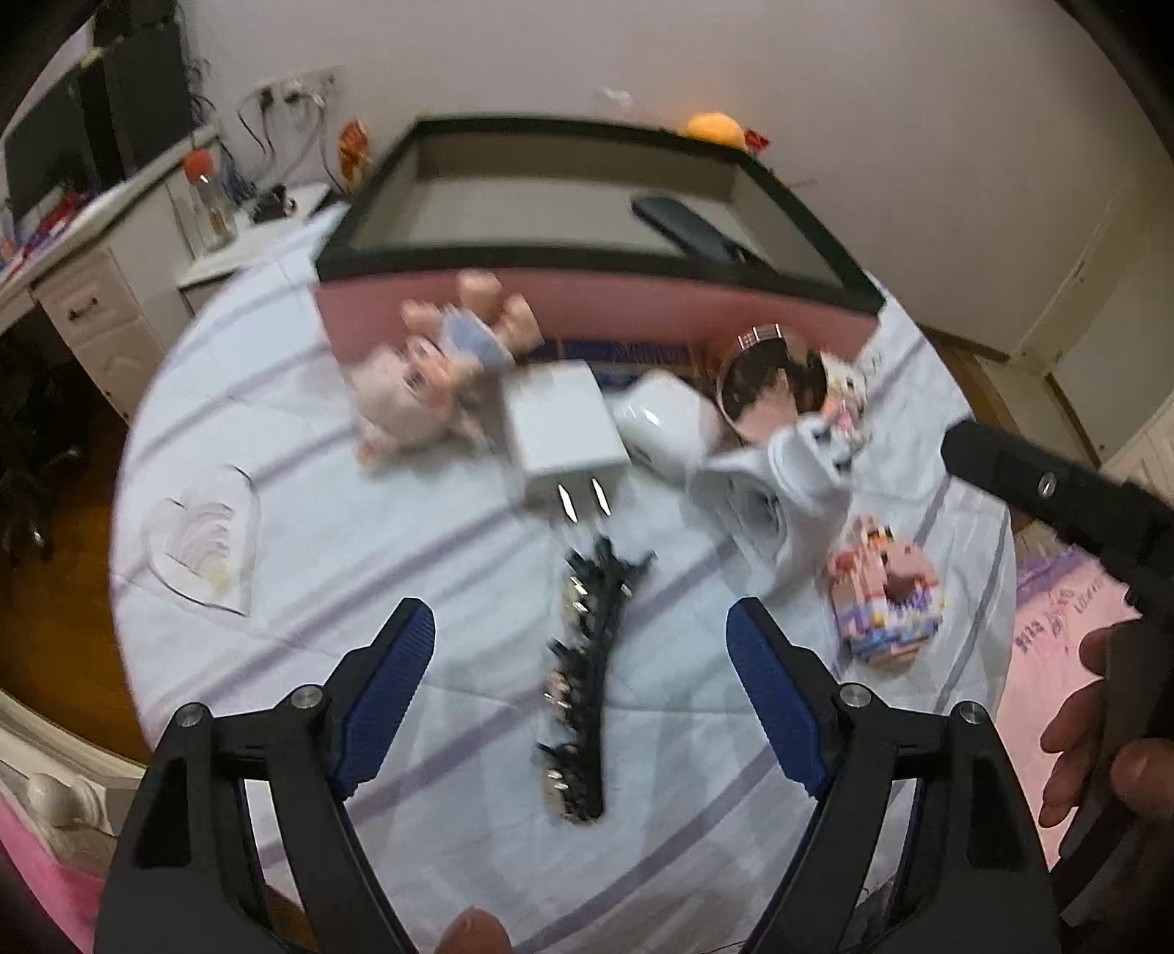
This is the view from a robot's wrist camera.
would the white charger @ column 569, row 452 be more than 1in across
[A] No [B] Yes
B
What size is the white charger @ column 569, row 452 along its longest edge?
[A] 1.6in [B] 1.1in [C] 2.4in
C
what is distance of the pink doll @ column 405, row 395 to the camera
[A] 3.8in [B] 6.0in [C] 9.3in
B
